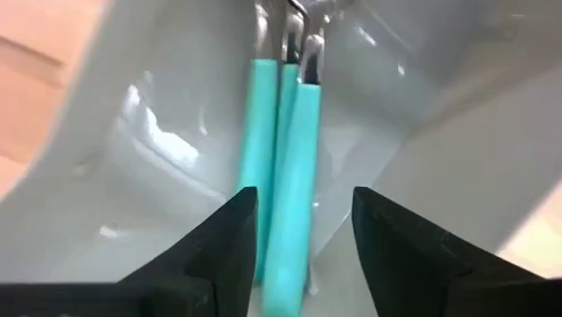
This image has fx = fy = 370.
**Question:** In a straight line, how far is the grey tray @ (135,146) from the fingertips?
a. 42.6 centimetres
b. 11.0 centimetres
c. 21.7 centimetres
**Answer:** b

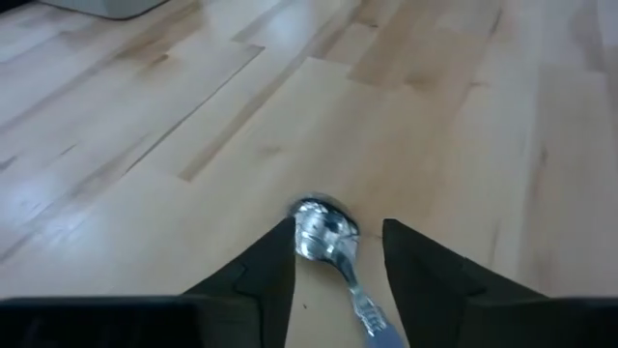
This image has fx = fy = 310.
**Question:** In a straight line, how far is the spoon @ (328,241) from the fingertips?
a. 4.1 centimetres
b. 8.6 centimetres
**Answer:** a

